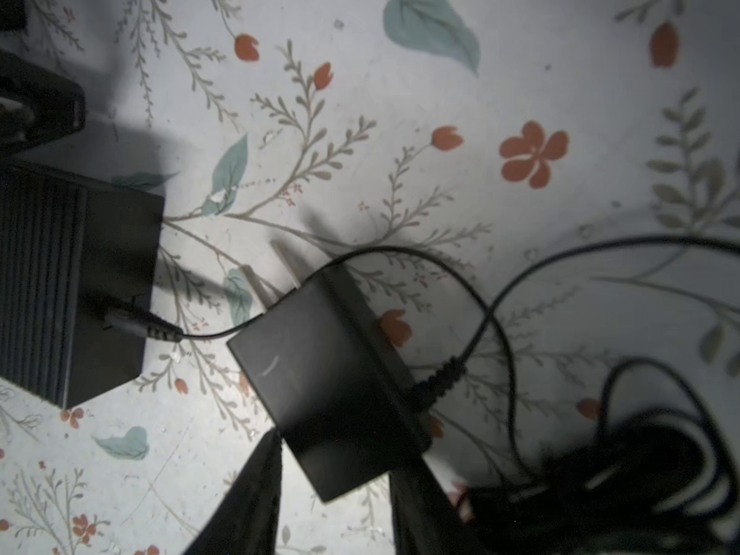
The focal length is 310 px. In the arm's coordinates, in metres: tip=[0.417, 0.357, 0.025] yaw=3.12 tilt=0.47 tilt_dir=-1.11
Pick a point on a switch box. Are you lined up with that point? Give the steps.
Switch box: pixel (4, 268)
Where the gripper would land: (332, 448)
Offset right in the image ≈ -0.102 m
Offset up in the image ≈ 0.051 m
Image right, in the arm's axes = (cos(yaw), sin(yaw)) = (cos(3.12), sin(3.12)) = (-1.000, 0.022)
Image up, in the arm's axes = (-sin(yaw), cos(yaw)) = (-0.022, -1.000)
Move = offset right * image right + offset up * image up = -0.102 * (-1.000, 0.022) + 0.051 * (-0.022, -1.000) = (0.101, -0.053) m
Goal = tip + move = (0.417, 0.357) + (0.101, -0.053) = (0.518, 0.304) m
Distance to move = sqrt(0.101^2 + (-0.053)^2) = 0.114 m
Lined up (within 0.02 m)? 0.114 >= 0.02, so no
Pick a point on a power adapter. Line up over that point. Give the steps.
Power adapter: pixel (330, 379)
Where the gripper would land: (332, 448)
Offset right in the image ≈ 0.002 m
Offset up in the image ≈ 0.026 m
Image right, in the arm's axes = (cos(yaw), sin(yaw)) = (cos(3.12), sin(3.12)) = (-1.000, 0.022)
Image up, in the arm's axes = (-sin(yaw), cos(yaw)) = (-0.022, -1.000)
Move = offset right * image right + offset up * image up = 0.002 * (-1.000, 0.022) + 0.026 * (-0.022, -1.000) = (-0.003, -0.026) m
Goal = tip + move = (0.417, 0.357) + (-0.003, -0.026) = (0.414, 0.331) m
Distance to move = sqrt((-0.003)^2 + (-0.026)^2) = 0.026 m
Lined up before the move (within 0.02 m)? 0.026 >= 0.02, so no
